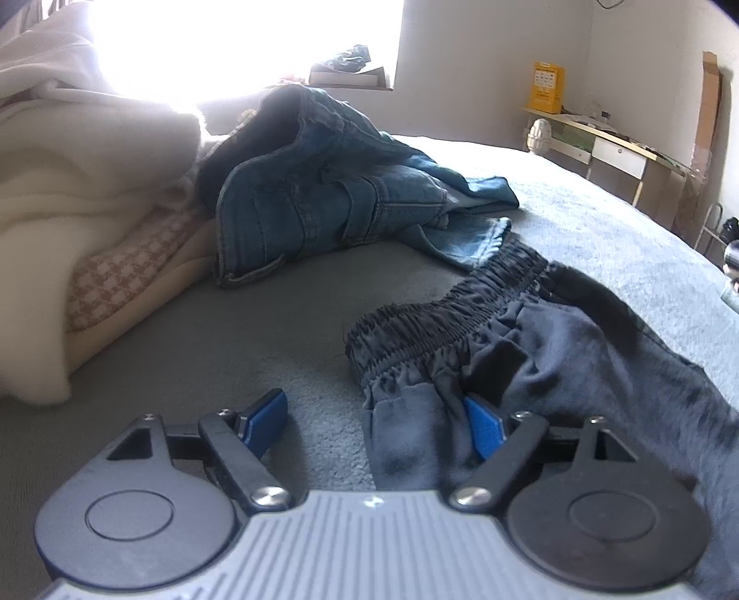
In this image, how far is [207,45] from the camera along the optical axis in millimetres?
1270

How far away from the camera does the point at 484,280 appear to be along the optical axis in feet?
0.611

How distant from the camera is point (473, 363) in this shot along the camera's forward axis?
0.135 metres

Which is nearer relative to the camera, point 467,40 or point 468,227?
point 468,227

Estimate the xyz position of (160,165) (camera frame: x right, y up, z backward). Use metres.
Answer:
(-0.144, 0.099, -0.182)

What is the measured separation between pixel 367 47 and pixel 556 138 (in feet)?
3.625

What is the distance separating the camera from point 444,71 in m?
1.343

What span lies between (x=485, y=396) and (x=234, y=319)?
0.479 ft

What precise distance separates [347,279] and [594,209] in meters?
0.521

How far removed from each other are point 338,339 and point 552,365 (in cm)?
11.3

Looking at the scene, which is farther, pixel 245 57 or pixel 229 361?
pixel 245 57

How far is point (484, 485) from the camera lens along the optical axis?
0.061m

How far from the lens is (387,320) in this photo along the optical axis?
0.153 m

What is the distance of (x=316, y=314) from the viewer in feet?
0.671

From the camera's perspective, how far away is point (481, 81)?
138.2 cm

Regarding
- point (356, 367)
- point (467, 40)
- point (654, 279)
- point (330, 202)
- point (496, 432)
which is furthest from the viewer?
point (467, 40)

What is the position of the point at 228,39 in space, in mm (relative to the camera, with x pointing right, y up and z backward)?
(-792, 1481, -1286)

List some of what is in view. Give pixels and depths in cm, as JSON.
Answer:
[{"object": "desk", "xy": [614, 148], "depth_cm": 109.3}, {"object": "checked cloth", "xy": [119, 279], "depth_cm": 16.8}, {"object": "elastic waistband", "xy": [480, 302], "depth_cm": 16.8}]
